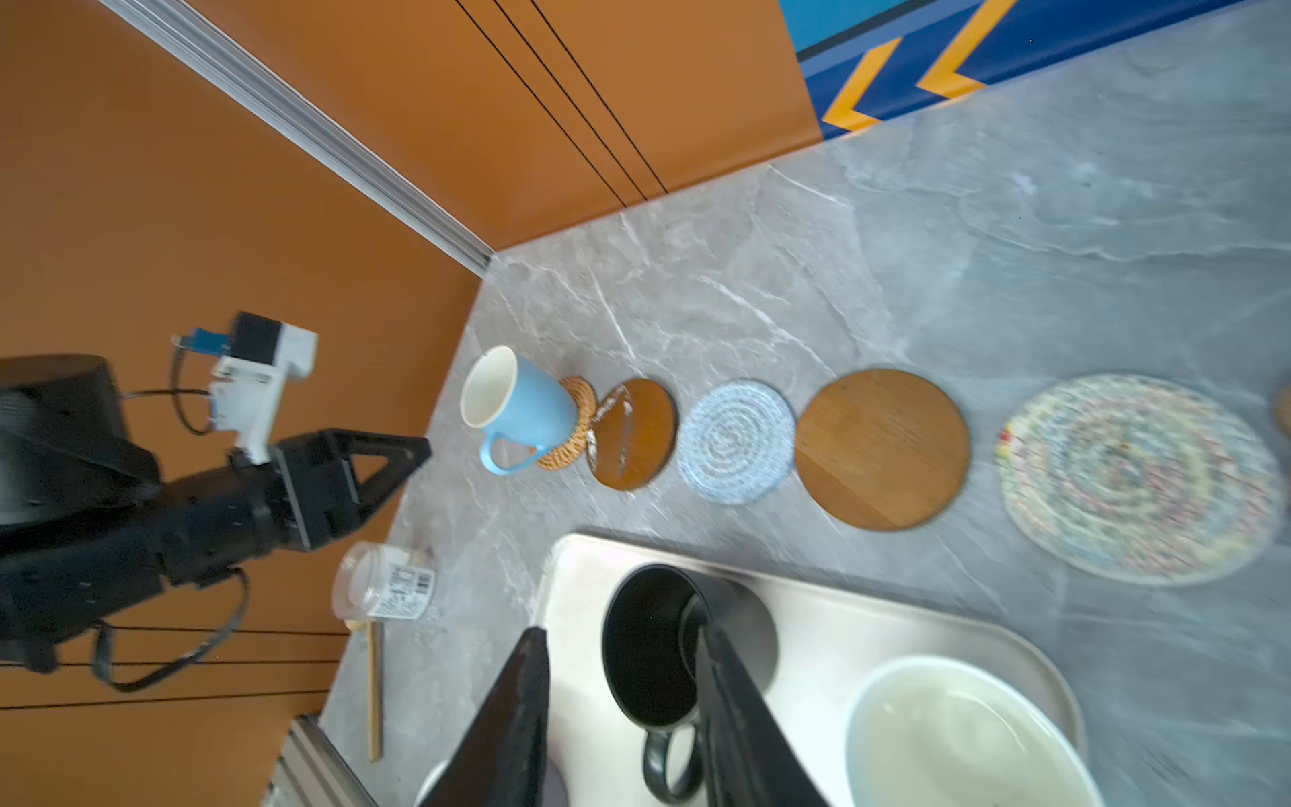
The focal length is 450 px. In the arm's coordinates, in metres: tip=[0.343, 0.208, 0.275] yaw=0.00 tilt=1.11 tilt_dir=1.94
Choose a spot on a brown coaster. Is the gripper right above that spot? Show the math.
Brown coaster: at (881, 458)
Going straight down, the gripper lands at: (874, 662)
Gap right in the image ~ 0.035 m
Gap up in the image ~ 0.113 m
Image right, in the arm's axes = (cos(yaw), sin(yaw)) = (cos(0.00), sin(0.00)) = (1.000, 0.000)
Image up, in the arm's axes = (-sin(yaw), cos(yaw)) = (0.000, 1.000)
Move = gap right * image right + gap up * image up = 0.035 * (1.000, 0.000) + 0.113 * (0.000, 1.000) = (0.035, 0.113) m
Target = tip + move = (0.343, 0.208) + (0.035, 0.113) = (0.378, 0.321) m
Length of the move = sqrt(0.035**2 + 0.113**2) = 0.118 m
Lined up (within 0.02 m)? 0.118 >= 0.02, so no
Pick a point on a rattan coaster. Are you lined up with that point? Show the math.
Rattan coaster: at (580, 391)
Going straight down, the gripper lands at: (874, 662)
Gap right in the image ~ -0.247 m
Gap up in the image ~ 0.262 m
Image right, in the arm's axes = (cos(yaw), sin(yaw)) = (cos(0.00), sin(0.00)) = (1.000, 0.000)
Image up, in the arm's axes = (-sin(yaw), cos(yaw)) = (0.000, 1.000)
Move = gap right * image right + gap up * image up = -0.247 * (1.000, 0.000) + 0.262 * (0.000, 1.000) = (-0.247, 0.262) m
Target = tip + move = (0.343, 0.208) + (-0.247, 0.262) = (0.096, 0.470) m
Length of the move = sqrt((-0.247)**2 + 0.262**2) = 0.360 m
Lined up (within 0.02 m)? 0.360 >= 0.02, so no
